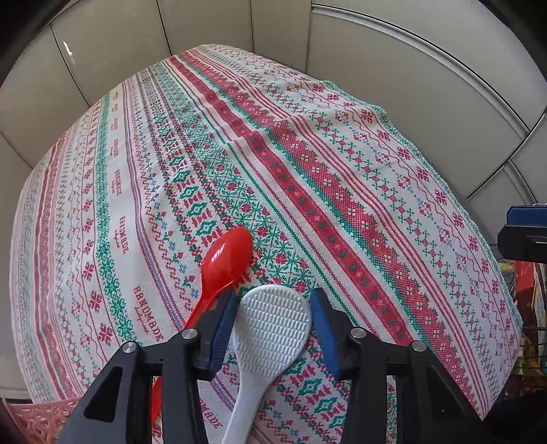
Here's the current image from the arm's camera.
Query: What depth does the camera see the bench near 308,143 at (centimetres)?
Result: Looking through the camera, the bench near 308,143 is about 16.9 centimetres away.
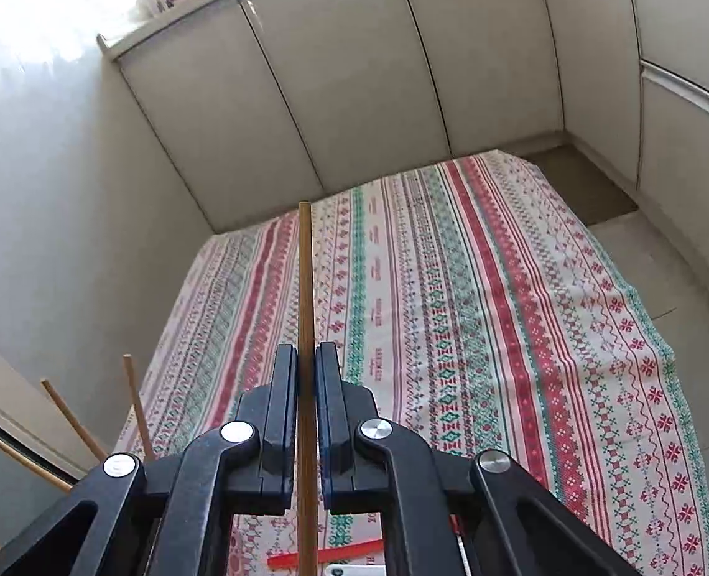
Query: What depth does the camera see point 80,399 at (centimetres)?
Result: Looking through the camera, point 80,399 is about 54.6 centimetres away.
